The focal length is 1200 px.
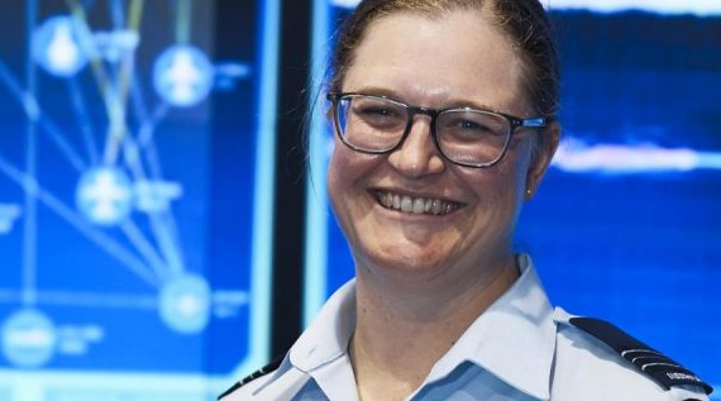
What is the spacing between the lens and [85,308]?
2.96 meters

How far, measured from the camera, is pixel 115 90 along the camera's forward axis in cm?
297

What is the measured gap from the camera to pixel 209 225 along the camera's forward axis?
9.63 feet

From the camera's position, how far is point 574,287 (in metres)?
2.80

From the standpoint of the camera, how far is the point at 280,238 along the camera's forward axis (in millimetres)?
2913

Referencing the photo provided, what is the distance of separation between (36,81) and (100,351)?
27.0 inches

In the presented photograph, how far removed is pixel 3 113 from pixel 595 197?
4.79 ft

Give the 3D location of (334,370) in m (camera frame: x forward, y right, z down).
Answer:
(1.45, -0.03, 0.20)

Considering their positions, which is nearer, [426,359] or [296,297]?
[426,359]

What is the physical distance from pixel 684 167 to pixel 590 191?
22cm

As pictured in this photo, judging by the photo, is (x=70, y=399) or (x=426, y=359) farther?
(x=70, y=399)

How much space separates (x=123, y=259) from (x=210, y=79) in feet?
1.62

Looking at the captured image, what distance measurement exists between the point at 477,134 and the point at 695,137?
158 centimetres

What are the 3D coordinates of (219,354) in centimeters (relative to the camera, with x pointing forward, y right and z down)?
(293, -34, 38)

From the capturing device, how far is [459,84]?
131 centimetres

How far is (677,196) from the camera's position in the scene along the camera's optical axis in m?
2.78

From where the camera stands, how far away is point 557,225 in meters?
2.81

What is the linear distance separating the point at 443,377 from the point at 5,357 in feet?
6.22

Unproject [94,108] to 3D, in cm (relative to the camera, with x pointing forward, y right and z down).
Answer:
(297, -66, -23)

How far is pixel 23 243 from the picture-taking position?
9.75ft
